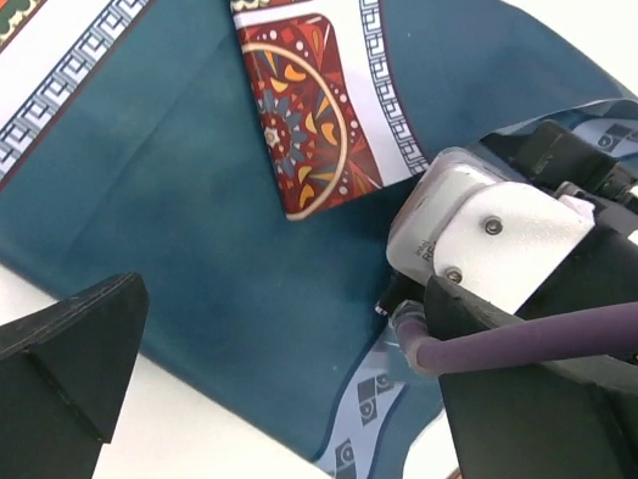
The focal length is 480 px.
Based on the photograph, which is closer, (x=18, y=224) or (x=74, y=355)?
(x=74, y=355)

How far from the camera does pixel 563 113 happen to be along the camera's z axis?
0.354 metres

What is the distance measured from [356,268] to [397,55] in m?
0.132

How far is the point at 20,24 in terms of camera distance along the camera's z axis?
19.6 cm

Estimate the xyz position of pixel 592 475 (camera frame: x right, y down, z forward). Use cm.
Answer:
(3.8, 3.3, 6.8)

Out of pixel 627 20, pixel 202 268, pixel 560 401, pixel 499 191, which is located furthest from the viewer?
pixel 627 20

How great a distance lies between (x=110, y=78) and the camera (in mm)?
217

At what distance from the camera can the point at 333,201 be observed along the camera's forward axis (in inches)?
10.76

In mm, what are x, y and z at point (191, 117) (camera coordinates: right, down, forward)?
(-65, -62, 239)

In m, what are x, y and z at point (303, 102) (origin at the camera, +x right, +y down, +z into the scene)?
(-0.008, -0.075, 0.259)

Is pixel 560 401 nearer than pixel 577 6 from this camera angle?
Yes

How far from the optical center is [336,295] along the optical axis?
0.302 meters

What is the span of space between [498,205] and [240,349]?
17.1 cm

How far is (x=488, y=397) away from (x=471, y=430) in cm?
1.5

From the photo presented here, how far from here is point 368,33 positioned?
272 mm

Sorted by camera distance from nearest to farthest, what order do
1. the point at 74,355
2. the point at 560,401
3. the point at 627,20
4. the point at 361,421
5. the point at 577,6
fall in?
1. the point at 560,401
2. the point at 74,355
3. the point at 361,421
4. the point at 577,6
5. the point at 627,20

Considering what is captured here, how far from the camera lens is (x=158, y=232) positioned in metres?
0.241

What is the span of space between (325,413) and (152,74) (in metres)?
0.232

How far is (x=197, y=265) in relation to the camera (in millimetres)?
255

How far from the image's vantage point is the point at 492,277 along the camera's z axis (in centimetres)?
17.0

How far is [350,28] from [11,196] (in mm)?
194

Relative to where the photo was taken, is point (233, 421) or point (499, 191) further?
point (233, 421)

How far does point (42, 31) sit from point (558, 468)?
23.8 centimetres
